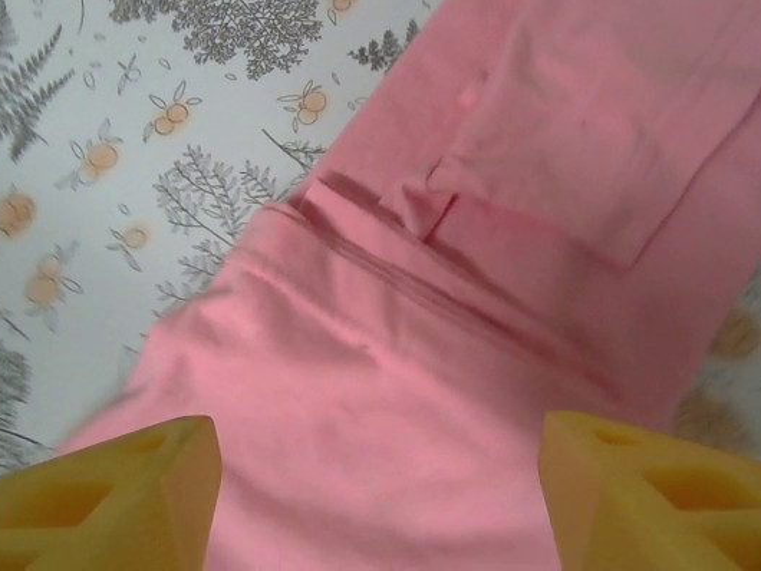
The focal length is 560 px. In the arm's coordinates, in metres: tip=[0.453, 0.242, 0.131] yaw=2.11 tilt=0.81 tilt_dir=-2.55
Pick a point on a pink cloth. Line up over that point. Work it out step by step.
Pink cloth: pixel (376, 352)
Where the gripper would land: (394, 440)
Offset right in the picture ≈ -0.005 m
Offset up in the picture ≈ 0.029 m
Picture right, in the arm's axes = (cos(yaw), sin(yaw)) = (cos(2.11), sin(2.11)) = (-0.513, 0.858)
Picture up, in the arm's axes = (-sin(yaw), cos(yaw)) = (-0.858, -0.513)
Move = offset right * picture right + offset up * picture up = -0.005 * (-0.513, 0.858) + 0.029 * (-0.858, -0.513) = (-0.022, -0.019) m
New position = tip + move = (0.453, 0.242) + (-0.022, -0.019) = (0.431, 0.223) m
Distance to move = sqrt((-0.022)^2 + (-0.019)^2) = 0.029 m
Lined up before the move (within 0.02 m)? 0.029 >= 0.02, so no
